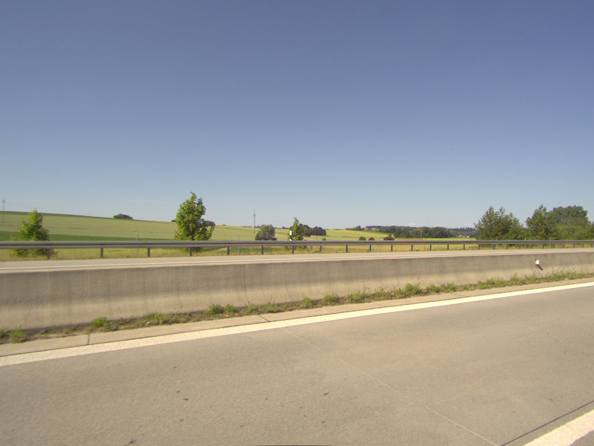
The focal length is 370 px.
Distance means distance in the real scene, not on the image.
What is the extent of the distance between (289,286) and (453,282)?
471 cm

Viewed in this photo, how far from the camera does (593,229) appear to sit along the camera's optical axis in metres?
55.8

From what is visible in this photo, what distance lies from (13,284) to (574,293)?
1099 centimetres

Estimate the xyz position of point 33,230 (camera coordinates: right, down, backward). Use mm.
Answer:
(-15020, 406, -20756)

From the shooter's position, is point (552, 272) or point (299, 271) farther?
point (552, 272)

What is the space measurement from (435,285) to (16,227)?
22402 mm

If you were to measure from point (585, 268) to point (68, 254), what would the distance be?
2084 centimetres

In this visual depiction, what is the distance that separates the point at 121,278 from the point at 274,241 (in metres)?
15.5

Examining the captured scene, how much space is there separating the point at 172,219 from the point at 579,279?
2064cm

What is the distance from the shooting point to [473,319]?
5.96 metres

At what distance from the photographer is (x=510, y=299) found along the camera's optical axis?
767 cm

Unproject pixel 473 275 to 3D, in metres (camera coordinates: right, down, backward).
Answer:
(4.75, 1.37, -9.86)

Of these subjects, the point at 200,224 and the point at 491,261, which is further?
the point at 200,224

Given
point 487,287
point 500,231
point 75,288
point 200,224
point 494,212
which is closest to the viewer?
point 75,288

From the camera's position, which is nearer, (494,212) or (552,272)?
(552,272)

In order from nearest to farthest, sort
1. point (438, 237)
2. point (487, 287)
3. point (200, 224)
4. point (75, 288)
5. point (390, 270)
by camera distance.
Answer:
point (75, 288) < point (390, 270) < point (487, 287) < point (200, 224) < point (438, 237)

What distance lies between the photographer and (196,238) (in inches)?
892

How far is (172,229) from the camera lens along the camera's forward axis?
23607mm

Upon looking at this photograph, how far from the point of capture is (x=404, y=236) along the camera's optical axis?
26304 mm

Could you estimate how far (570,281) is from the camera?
1039cm

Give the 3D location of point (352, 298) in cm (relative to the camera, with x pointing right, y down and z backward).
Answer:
(111, 144, -728)

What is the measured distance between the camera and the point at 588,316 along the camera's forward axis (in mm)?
6378

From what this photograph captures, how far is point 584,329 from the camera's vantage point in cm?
553
